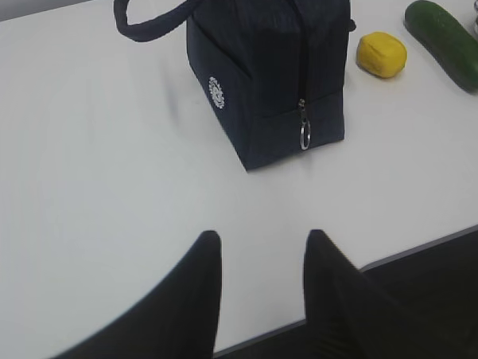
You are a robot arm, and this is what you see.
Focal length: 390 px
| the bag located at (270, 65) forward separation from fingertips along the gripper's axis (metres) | 0.26 |
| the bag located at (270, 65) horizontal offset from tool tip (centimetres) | right: 1 |
